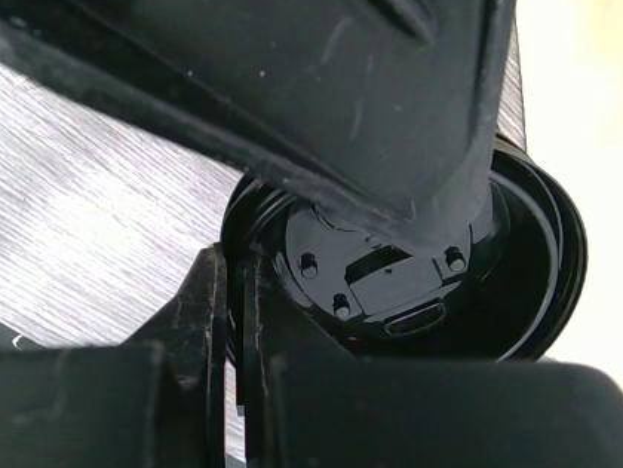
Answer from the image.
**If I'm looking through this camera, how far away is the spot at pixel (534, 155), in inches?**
11.4 inches.

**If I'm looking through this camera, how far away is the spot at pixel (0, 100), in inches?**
8.4 inches.

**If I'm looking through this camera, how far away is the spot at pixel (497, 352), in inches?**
6.4 inches.

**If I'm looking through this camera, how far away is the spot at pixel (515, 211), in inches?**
5.9 inches.

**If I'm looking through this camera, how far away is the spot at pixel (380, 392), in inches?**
1.4 inches.

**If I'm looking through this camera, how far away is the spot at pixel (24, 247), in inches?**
9.4 inches.

